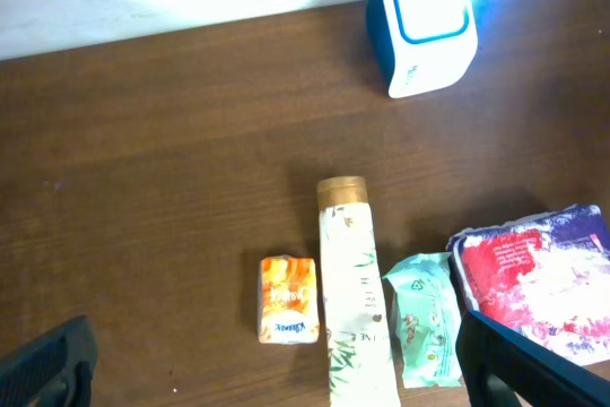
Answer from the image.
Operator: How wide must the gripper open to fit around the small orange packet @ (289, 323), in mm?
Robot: 54
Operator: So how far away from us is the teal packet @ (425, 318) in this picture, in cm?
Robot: 31.5
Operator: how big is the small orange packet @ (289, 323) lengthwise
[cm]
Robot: 7.8
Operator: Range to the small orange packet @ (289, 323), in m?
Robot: 0.335
